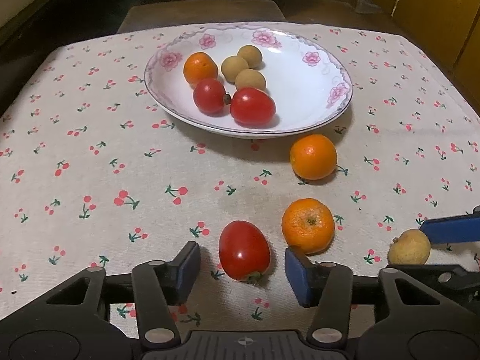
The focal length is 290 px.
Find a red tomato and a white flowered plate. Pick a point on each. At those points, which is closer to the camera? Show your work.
Red tomato: pixel (244, 251), depth ≈ 14.6 cm
White flowered plate: pixel (307, 108), depth ≈ 24.8 cm
Comparison: 14.6 < 24.8
Answer: red tomato
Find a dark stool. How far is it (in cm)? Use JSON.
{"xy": [200, 15], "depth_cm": 40.7}
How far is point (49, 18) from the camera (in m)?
0.314
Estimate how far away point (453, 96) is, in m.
0.306
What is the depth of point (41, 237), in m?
0.162
